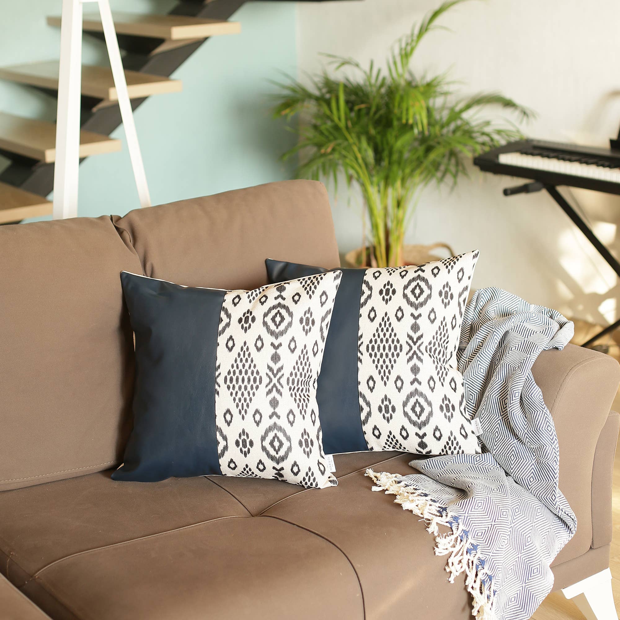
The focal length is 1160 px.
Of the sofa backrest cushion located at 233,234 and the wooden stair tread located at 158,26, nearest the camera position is the sofa backrest cushion.
